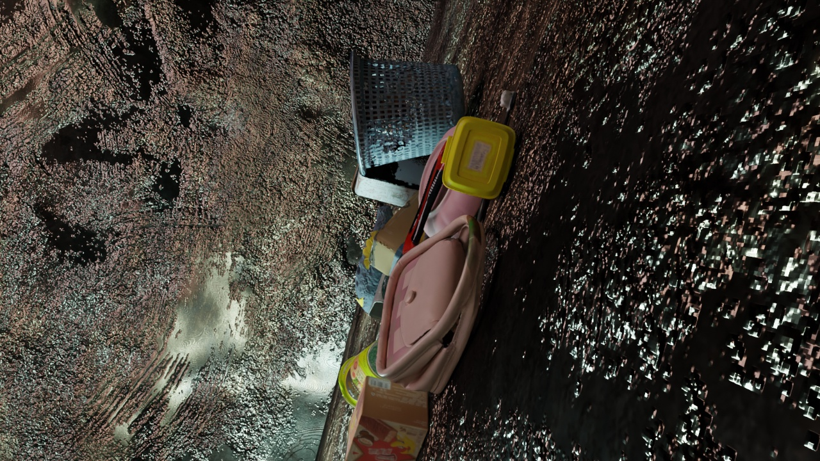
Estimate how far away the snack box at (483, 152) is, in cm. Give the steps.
Opposite edges: (487, 119), (468, 195)
Physical span ≈ 9.6 cm
Apparent span = √((487 − 468)² + (195 − 119)²) = 78 px
Focal length ≈ 590 px
Distance from the camera = focal length × physical span / apparent span = 590 × 9.6 / 78 = 72.6 cm
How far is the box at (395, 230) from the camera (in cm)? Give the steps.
Opposite edges: (416, 194), (374, 268)
Physical span ≈ 14.8 cm
Apparent span = √((416 − 374)² + (268 − 194)²) = 85 px
Distance from the camera = focal length × physical span / apparent span = 590 × 14.8 / 85 = 102.7 cm
